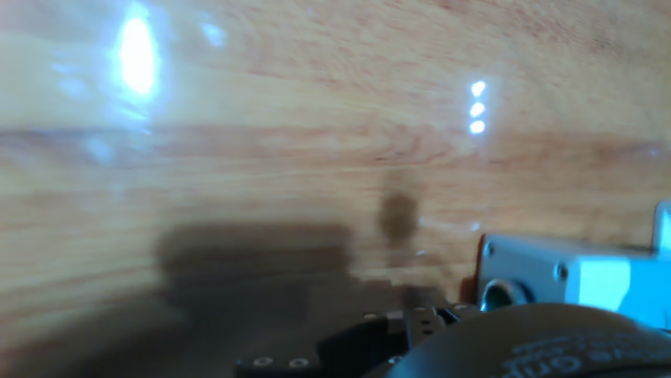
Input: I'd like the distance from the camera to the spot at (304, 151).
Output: 246 mm.
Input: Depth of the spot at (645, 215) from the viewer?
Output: 338 mm.
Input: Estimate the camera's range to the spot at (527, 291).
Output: 251 mm.
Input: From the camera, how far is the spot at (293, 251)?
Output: 251 mm.
